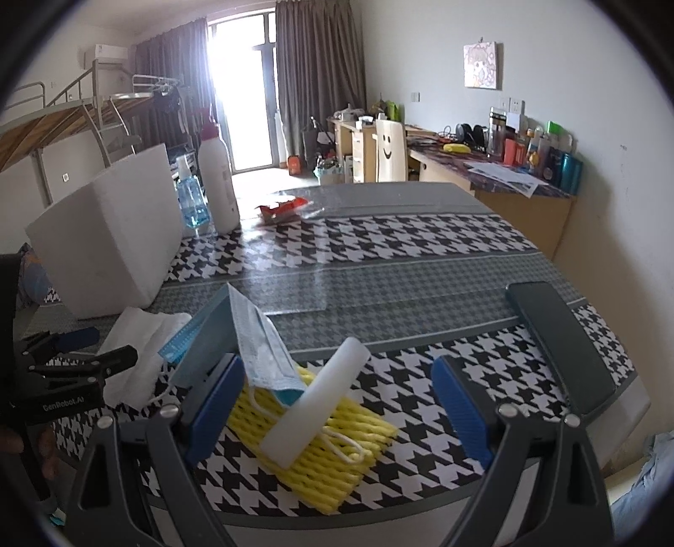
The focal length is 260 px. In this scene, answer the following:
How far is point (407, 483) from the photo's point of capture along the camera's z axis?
11.8cm

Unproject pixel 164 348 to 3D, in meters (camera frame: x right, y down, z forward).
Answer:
(-0.136, 0.049, 0.166)

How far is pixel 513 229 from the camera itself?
355 millimetres

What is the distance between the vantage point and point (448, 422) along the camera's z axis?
14.7cm

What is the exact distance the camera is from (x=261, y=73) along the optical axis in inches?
102.48

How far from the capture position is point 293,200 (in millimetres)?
377

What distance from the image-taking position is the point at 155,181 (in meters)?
0.25

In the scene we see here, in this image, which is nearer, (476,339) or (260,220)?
(476,339)

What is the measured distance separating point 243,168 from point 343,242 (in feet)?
12.68

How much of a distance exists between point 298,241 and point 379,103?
277.6 centimetres

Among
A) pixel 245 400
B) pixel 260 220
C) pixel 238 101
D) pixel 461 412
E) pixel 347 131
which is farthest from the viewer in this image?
pixel 238 101

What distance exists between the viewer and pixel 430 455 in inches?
5.16

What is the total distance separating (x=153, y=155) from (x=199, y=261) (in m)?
0.17

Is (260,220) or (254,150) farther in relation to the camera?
(254,150)

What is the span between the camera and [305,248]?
0.32 m

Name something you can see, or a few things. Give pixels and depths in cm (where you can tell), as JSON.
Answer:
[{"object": "tissue", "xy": [139, 341], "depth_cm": 19.8}, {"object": "dark slab", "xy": [560, 344]}, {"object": "yellow net", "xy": [319, 458]}, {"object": "mask", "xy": [261, 349], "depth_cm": 15.6}, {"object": "blue spray bottle", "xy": [192, 197], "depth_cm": 37.8}, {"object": "white foam strip", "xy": [319, 399], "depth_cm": 14.4}]

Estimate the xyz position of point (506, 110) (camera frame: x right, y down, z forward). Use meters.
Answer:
(0.833, -0.871, 0.841)

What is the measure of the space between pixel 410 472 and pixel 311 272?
21.5cm
